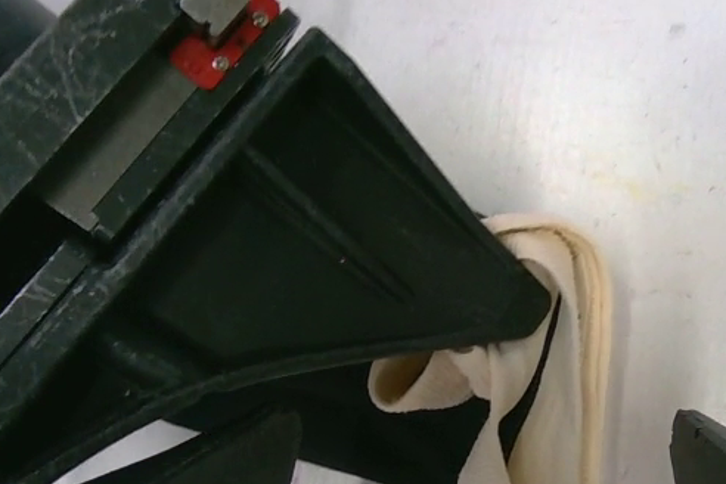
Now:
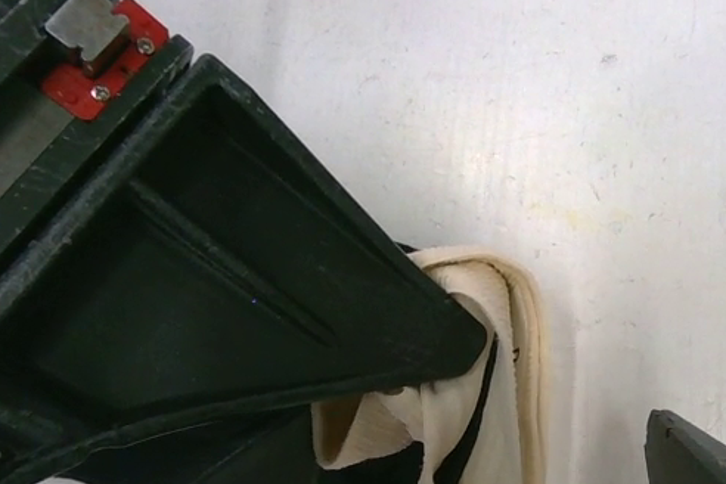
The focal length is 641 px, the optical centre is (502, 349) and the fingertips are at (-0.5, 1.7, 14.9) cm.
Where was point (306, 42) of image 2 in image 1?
[377, 2]
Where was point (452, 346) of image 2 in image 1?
[519, 309]
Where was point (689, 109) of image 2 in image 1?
out of view
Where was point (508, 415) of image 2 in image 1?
[570, 377]
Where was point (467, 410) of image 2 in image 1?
[529, 370]
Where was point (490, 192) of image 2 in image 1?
[553, 160]
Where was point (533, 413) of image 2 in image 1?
[592, 377]
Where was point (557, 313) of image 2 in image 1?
[615, 281]
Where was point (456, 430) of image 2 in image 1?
[519, 389]
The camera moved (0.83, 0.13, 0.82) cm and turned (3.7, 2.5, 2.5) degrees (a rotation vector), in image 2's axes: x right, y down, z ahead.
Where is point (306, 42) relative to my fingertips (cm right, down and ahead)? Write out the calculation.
Same point in image 1: (377, 2)
Lens distortion: small
With the camera's turn undone = (377, 2) rotated by (-3.7, -2.5, -2.5) degrees = (338, 57)
Parallax in x = 338 − 306 = 32 px
Pixels from centre = 338 − 502 = -164 px
Depth = (focal length × move right − pixels from centre × move ahead) ÷ parallax = (641 × 0.83 − (-164) × 0.82) ÷ 32 = (532.03 − (-134.48)) ÷ 32 = 666.51 ÷ 32 = 20.8 cm
Right of the camera = (x − centre x) × depth ÷ focal length = (306 − 502) × 20.8 ÷ 641 = -6.4 cm
Down from the camera = (y − centre y) × depth ÷ focal length = (42 − 349) × 20.8 ÷ 641 = -10.0 cm
Offset = (right, down, depth) − fingertips = (-6.4, -10.0, 20.8) − (-0.5, 1.7, 14.9) = (-5.9, -11.7, 5.9) cm
Between the fingers? no
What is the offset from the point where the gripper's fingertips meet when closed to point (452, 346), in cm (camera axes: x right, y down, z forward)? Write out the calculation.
Same point in image 1: (519, 309)
Lens distortion: small
With the camera's turn undone = (519, 309) rotated by (-3.7, -2.5, -2.5) degrees = (490, 350)
Parallax in x = 490 − 452 = 38 px
Pixels from centre = 490 − 502 = -12 px
Depth = (focal length × move right − pixels from centre × move ahead) ÷ parallax = (641 × 0.83 − (-12) × 0.82) ÷ 38 = (532.03 − (-9.84)) ÷ 38 = 541.87 ÷ 38 = 14.3 cm
Right of the camera = (x − centre x) × depth ÷ focal length = (452 − 502) × 14.3 ÷ 641 = -1.1 cm
Down from the camera = (y − centre y) × depth ÷ focal length = (346 − 349) × 14.3 ÷ 641 = -0.1 cm
Offset = (right, down, depth) − fingertips = (-1.1, -0.1, 14.3) − (-0.5, 1.7, 14.9) = (-0.6, -1.8, -0.6) cm
Between the fingers? maybe
